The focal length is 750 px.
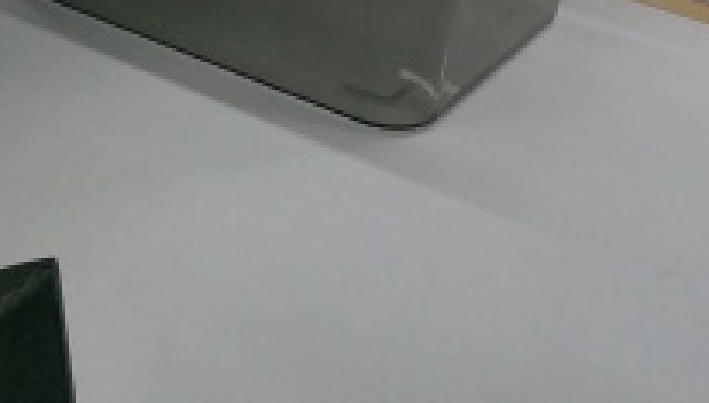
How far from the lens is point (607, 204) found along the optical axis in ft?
0.818

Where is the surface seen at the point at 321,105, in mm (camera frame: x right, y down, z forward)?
(-12, -35, 279)

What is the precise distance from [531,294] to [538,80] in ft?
0.445

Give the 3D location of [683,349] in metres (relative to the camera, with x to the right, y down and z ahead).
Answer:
(0.087, 0.039, 0.198)

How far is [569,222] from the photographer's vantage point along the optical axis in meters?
0.239

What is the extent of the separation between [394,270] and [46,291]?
0.455 ft

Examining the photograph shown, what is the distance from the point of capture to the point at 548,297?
0.209 metres

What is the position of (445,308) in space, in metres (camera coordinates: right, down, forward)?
(0.025, 0.029, 0.202)

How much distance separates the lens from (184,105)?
276mm

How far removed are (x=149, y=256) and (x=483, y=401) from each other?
0.098 metres

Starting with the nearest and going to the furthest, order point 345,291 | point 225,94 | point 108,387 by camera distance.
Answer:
point 108,387 < point 345,291 < point 225,94

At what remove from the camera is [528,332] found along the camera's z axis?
19.7cm

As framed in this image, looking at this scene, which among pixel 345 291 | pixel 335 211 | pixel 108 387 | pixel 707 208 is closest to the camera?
pixel 108 387

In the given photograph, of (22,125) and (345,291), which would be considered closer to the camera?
(345,291)

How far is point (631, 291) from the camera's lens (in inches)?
8.45

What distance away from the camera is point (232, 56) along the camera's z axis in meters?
0.291

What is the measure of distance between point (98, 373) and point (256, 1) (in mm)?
151

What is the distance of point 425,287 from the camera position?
208 mm

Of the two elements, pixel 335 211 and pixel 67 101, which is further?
pixel 67 101

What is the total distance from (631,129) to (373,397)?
17.3 cm

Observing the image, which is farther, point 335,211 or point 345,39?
point 345,39

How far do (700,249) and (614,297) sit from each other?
0.043 metres

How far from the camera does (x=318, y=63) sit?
0.882 ft
